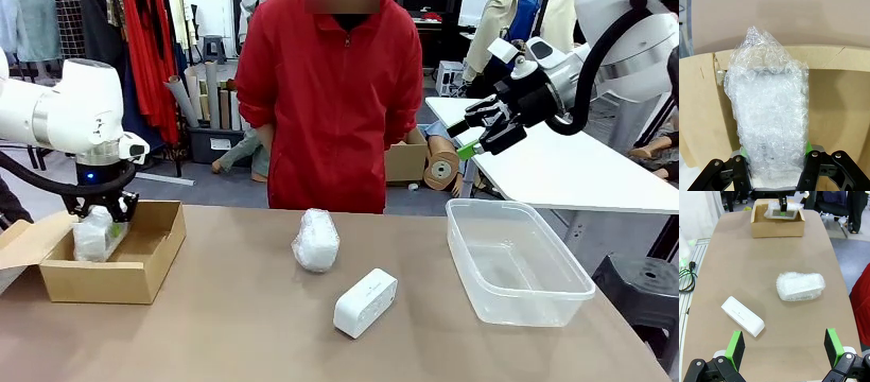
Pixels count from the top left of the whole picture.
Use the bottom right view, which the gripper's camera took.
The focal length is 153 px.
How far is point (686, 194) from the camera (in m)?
1.23
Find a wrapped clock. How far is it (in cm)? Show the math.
Location: (800, 286)
Endpoints: (776, 286), (825, 286)
Size in pixels = 825 - 776 = 49 px
Actual size ≈ 15.5 cm
Depth = focal length × actual size / size in pixels = 153 × 15.5 / 49 = 48.4 cm
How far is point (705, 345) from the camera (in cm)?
43.1
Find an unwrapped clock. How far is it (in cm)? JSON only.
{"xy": [742, 315], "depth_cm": 41.7}
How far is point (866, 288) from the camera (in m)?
0.56
